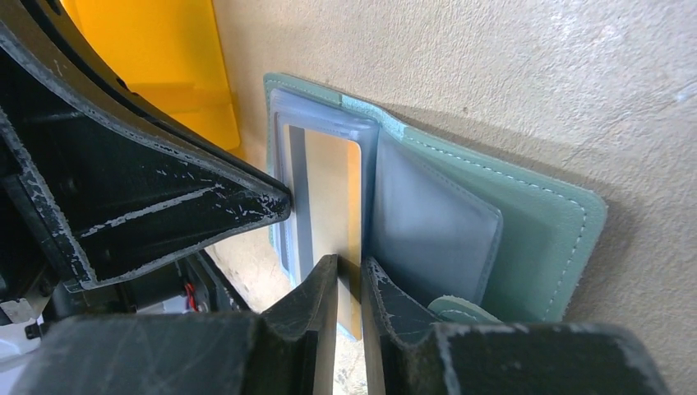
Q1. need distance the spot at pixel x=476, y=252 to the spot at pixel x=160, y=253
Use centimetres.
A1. Approximately 12.0 cm

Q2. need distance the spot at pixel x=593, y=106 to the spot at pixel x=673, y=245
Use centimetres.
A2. Approximately 3.4 cm

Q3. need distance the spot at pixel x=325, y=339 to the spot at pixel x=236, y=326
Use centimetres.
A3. Approximately 5.3 cm

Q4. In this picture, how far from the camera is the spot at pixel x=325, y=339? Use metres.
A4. Approximately 0.082 m

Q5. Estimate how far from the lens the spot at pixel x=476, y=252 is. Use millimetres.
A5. Approximately 104 mm

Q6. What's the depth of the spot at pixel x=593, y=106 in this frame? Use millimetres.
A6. Approximately 80 mm

